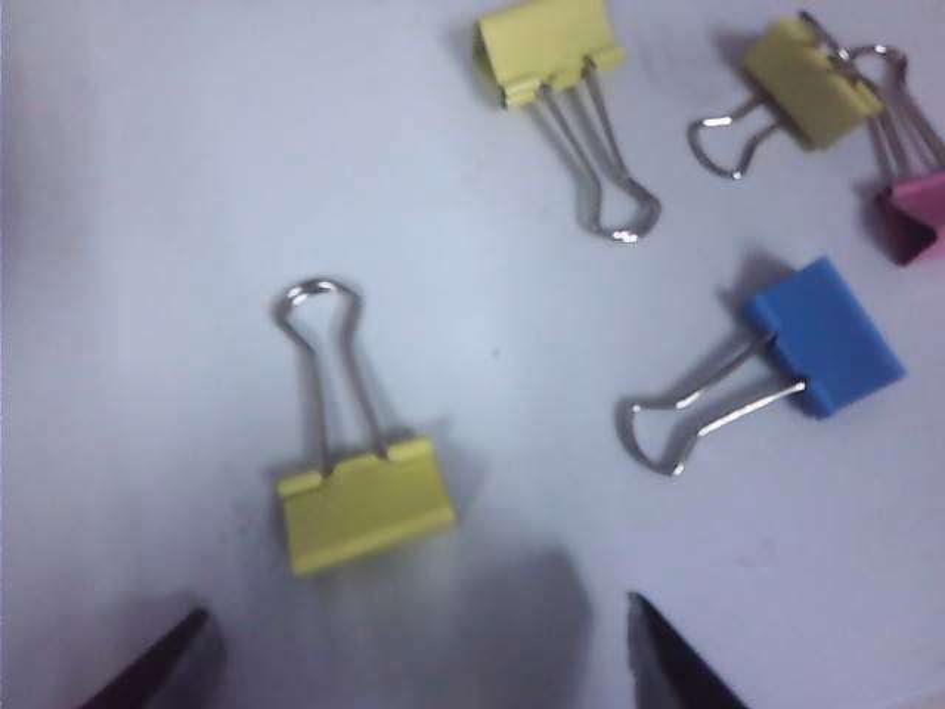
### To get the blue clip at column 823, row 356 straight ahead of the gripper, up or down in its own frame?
up

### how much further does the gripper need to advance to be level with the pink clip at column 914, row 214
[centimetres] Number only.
5.7

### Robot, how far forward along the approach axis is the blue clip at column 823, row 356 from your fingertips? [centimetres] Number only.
3.7

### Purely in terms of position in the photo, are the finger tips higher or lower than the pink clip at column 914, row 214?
lower

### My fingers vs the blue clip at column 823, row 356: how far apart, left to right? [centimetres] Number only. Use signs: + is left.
-6.7

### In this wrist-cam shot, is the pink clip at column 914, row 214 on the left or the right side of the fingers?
right

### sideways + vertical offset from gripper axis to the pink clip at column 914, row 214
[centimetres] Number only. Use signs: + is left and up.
-8.8, 4.2

